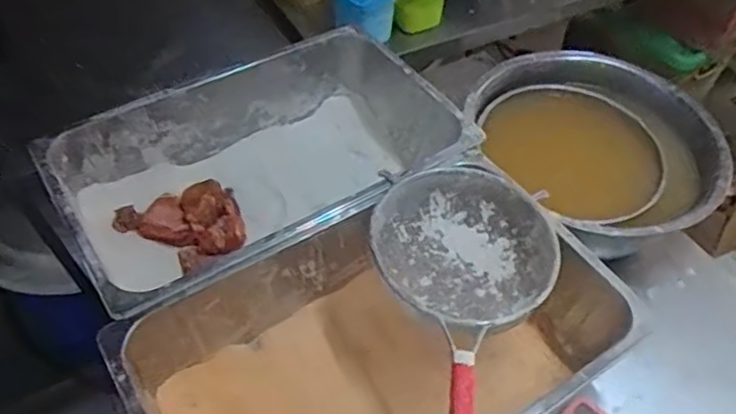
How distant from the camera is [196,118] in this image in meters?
0.972

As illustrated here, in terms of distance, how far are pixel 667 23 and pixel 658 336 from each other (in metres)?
1.344

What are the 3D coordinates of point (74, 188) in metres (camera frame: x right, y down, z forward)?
(-0.420, -0.026, 0.912)

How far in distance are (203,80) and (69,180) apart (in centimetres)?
23.7

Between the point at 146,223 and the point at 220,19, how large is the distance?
60.4 cm

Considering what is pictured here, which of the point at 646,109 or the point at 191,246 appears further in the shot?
the point at 646,109

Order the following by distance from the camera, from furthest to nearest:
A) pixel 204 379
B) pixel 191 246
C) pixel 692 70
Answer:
pixel 692 70 > pixel 191 246 > pixel 204 379

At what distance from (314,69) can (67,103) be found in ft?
1.722

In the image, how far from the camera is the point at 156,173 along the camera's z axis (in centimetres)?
97.1

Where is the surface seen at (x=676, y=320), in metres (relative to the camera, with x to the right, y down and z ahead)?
(0.426, 0.157, 0.880)

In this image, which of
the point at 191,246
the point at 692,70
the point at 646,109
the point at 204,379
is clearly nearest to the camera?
the point at 204,379

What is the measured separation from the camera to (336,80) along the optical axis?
1056mm

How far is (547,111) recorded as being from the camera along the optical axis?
100.3cm

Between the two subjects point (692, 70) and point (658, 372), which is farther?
point (692, 70)

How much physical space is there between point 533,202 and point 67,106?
896 millimetres

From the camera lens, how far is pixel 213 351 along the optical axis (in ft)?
2.590

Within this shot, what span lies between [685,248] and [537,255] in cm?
32.0

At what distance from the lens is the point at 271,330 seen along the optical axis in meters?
0.829

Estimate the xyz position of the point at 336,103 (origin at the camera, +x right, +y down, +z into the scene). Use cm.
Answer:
(-5.4, -17.7, 108.9)

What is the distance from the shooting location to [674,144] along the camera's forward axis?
950mm

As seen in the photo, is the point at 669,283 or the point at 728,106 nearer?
the point at 669,283

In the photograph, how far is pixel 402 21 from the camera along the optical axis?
48.64 inches

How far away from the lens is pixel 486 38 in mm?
1291
